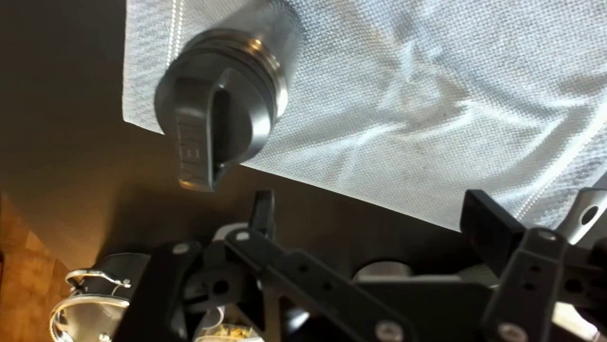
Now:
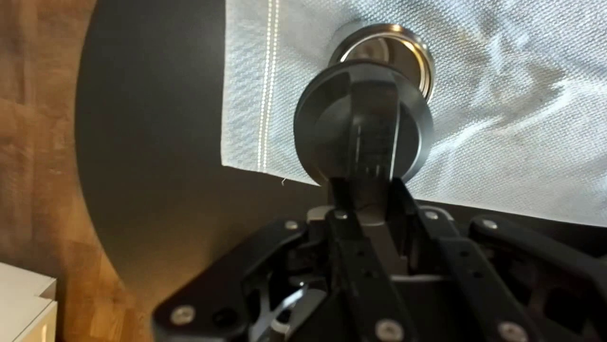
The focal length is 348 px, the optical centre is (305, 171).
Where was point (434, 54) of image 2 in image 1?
[347, 49]
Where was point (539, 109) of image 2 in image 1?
[441, 123]
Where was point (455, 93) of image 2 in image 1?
[363, 92]
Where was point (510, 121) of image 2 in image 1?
[412, 130]
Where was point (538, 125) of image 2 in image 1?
[439, 137]
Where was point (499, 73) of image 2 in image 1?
[408, 81]
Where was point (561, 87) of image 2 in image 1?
[465, 106]
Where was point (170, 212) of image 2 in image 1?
[70, 158]
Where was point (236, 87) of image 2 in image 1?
[139, 42]
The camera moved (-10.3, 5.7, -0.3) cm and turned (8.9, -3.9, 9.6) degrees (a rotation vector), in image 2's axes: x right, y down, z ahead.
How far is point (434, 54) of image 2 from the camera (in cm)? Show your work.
In image 1: (347, 49)
Lens distortion: small
Corrected for the turn = (347, 49) rotated by (-8.9, 3.9, -9.6) degrees = (353, 99)
Disparity in x = 353 - 434 = -81 px
Pixels from centre = 353 - 305 = 48 px
Depth = (focal length · move right - pixels from centre · move ahead) / disparity = (348 · (-10.3) - 48 · (-0.3)) / (-81) = (-3584.4 - (-14.4)) / (-81) = -3570 / (-81) = 44.1 cm
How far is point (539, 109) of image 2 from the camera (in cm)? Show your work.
In image 1: (441, 123)
Lens distortion: small
Corrected for the turn = (441, 123) rotated by (-8.9, 3.9, -9.6) degrees = (461, 152)
Disparity in x = 461 - 539 = -78 px
Pixels from centre = 461 - 305 = 156 px
Depth = (focal length · move right - pixels from centre · move ahead) / disparity = (348 · (-10.3) - 156 · (-0.3)) / (-78) = (-3584.4 - (-46.8)) / (-78) = -3537.6 / (-78) = 45.4 cm
